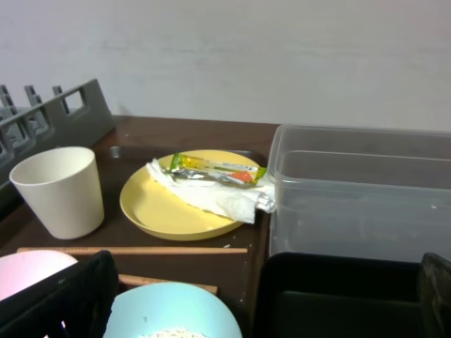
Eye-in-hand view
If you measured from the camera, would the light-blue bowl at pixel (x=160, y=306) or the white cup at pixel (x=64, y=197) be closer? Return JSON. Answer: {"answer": "light-blue bowl"}
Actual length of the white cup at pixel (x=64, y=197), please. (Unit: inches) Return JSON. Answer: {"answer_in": 3.9}
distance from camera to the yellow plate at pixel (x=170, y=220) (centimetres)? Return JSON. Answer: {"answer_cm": 36.0}
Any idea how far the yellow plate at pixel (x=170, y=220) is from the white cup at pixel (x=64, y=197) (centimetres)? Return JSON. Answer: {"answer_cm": 11.1}
